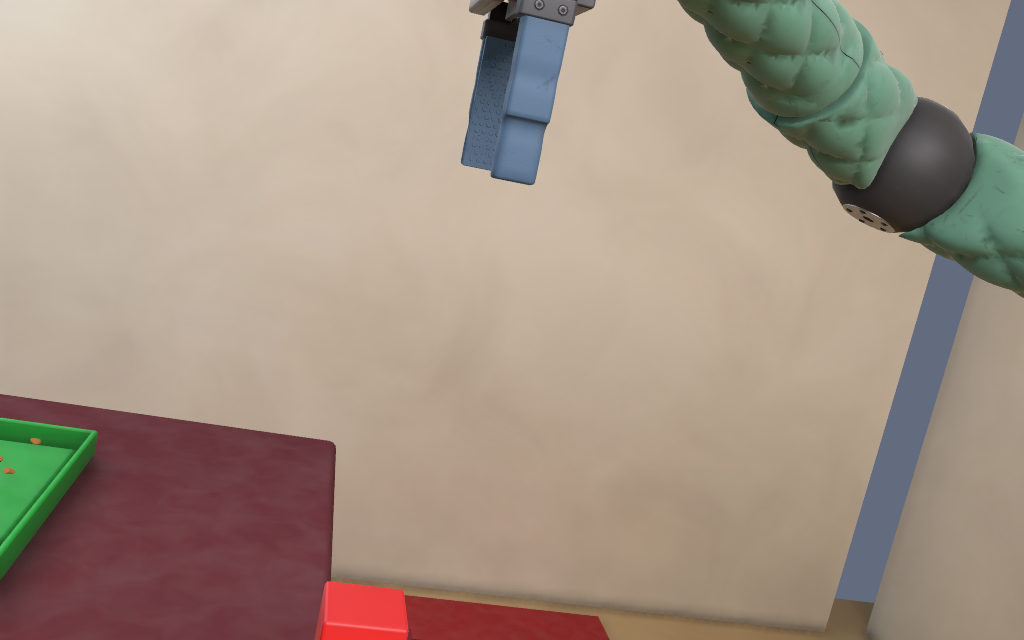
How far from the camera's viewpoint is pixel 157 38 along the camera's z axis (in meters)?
2.022

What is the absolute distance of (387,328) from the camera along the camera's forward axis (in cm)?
224.4

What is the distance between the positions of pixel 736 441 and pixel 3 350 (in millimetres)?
1798

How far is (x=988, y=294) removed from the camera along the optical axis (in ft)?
8.029

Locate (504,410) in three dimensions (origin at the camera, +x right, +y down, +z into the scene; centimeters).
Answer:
(-1.9, 22.7, 233.9)

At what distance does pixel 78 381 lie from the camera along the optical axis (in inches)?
84.59

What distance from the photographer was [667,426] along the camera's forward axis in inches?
95.42

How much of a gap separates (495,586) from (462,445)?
403 mm

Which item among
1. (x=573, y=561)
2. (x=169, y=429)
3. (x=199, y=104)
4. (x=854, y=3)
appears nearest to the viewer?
(x=169, y=429)

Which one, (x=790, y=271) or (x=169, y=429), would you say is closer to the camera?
(x=169, y=429)

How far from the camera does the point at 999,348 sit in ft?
7.791

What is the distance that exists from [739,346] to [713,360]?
77 millimetres

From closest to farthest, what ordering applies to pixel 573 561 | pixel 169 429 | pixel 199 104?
pixel 169 429, pixel 199 104, pixel 573 561

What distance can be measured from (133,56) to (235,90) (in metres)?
0.221

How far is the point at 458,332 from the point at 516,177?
6.070 ft

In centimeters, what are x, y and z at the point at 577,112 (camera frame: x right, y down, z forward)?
(15.5, -49.2, 221.0)

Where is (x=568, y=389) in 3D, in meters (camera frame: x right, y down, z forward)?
(0.143, 0.176, 2.356)

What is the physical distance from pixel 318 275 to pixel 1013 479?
1.739 metres

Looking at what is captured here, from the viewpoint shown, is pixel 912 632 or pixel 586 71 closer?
pixel 586 71

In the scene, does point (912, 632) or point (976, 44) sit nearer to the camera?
point (976, 44)

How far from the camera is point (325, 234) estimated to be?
85.50 inches

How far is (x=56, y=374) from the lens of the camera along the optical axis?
213.7 cm

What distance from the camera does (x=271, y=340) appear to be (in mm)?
2203
